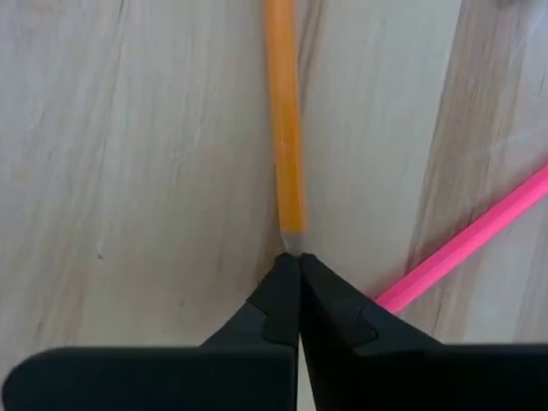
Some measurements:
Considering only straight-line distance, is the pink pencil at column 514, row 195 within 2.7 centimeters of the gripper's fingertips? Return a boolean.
False

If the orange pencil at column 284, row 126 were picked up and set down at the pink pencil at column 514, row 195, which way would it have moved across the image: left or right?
Right.

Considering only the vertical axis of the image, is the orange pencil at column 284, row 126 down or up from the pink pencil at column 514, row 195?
Up.

